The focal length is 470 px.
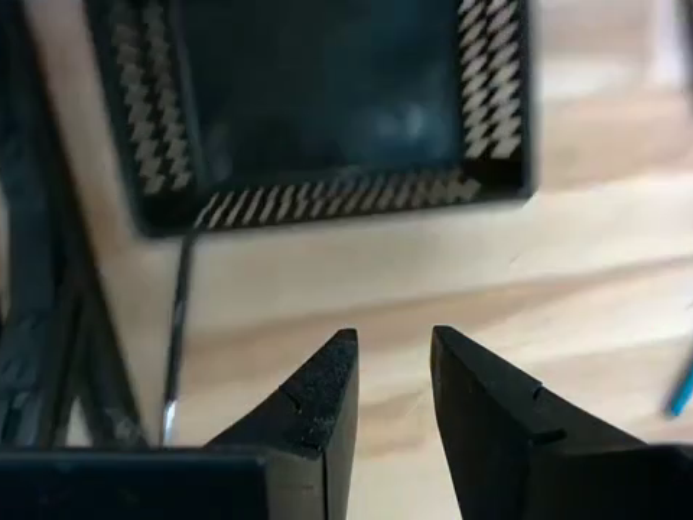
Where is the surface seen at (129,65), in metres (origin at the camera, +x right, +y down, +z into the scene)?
(-0.087, -0.078, 0.187)

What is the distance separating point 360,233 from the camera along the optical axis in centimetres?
23.4

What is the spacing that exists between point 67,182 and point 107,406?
0.373 ft

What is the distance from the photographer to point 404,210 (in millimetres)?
184

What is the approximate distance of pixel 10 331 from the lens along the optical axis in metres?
0.190

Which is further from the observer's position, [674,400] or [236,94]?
[674,400]

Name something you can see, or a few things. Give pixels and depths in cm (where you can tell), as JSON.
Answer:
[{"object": "black mesh basket", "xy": [319, 107]}, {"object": "thin dark brush", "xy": [175, 325], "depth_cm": 24.3}]

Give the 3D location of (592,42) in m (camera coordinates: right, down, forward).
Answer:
(0.115, -0.101, 0.215)

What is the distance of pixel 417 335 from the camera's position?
24.8 cm

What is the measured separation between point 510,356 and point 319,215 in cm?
13.9

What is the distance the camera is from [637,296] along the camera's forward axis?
9.66 inches

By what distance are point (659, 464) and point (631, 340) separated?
0.252m

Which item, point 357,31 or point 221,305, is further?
point 221,305

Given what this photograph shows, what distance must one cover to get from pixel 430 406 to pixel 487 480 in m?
0.192

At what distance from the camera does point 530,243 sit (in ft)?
0.778

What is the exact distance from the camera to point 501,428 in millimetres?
67

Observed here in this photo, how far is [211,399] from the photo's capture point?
0.254 metres

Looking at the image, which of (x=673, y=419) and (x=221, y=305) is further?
(x=673, y=419)
